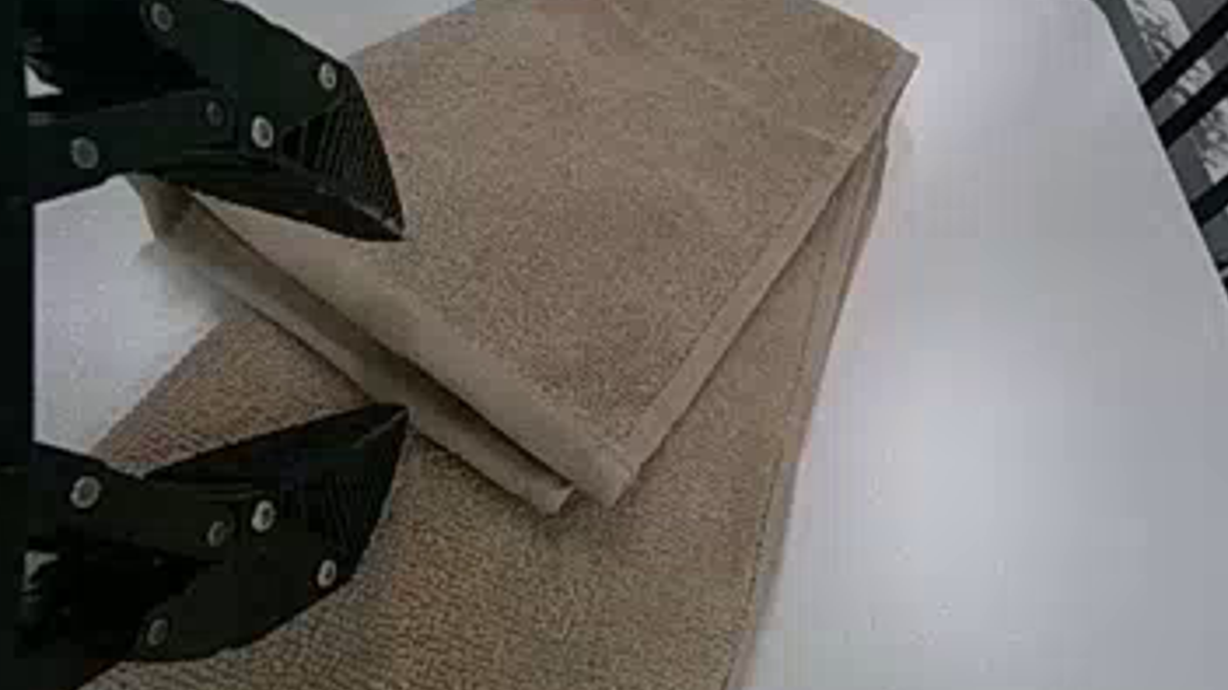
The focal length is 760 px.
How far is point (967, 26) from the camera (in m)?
0.525
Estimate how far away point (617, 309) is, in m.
0.238
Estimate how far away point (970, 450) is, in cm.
28.6
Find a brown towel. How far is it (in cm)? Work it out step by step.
Position in the image: (634, 113)
Endpoints: (393, 40), (753, 306)
Apparent size = √((753 − 393)² + (306 − 40)²) = 448 px
Physical size ≈ 16.4 cm
Distance from the camera = focal length × physical size / apparent size = 760 × 16.4 / 448 = 27.8 cm
